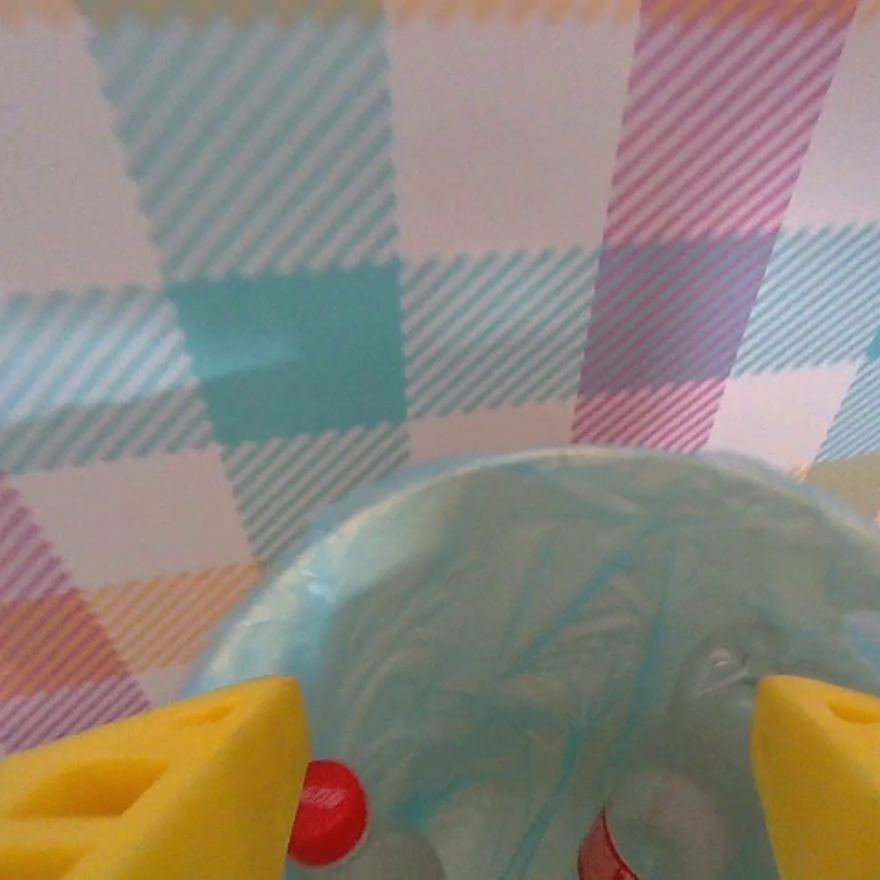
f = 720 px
vertical TCP jog to the small red cap near (332, 816) in wrist frame = 14 cm down
lateral correction for the small red cap near (332, 816) = Left
fingertips to the small red cap near (332, 816) along approach axis = 9 cm
